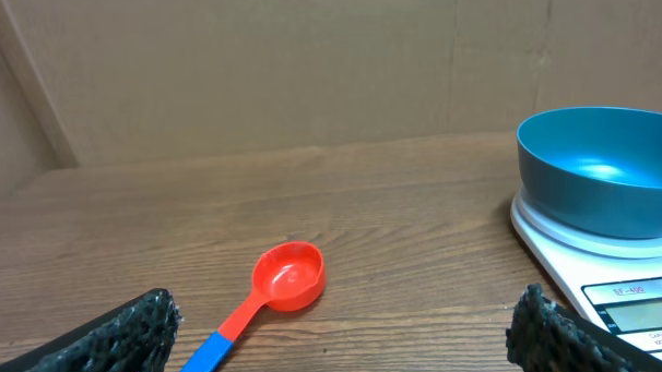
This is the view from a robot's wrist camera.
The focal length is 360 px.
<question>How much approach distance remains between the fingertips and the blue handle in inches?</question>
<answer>About 4.1 inches.</answer>
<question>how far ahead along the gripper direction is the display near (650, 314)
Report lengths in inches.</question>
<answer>About 4.5 inches.</answer>
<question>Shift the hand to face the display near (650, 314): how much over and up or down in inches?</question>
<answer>8.5 inches right / 4.8 inches down.</answer>
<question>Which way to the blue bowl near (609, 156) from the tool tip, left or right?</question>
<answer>Right.</answer>
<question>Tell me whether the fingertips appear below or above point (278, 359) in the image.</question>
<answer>Above.</answer>
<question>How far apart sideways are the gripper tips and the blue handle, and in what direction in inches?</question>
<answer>3.9 inches left.</answer>
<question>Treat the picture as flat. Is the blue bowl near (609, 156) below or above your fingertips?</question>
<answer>Above.</answer>
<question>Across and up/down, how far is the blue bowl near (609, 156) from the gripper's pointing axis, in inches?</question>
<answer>10.8 inches right / 2.6 inches down.</answer>
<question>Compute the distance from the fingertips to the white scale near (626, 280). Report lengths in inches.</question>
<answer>About 11.2 inches.</answer>
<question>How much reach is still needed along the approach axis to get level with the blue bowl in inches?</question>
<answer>About 11.0 inches.</answer>
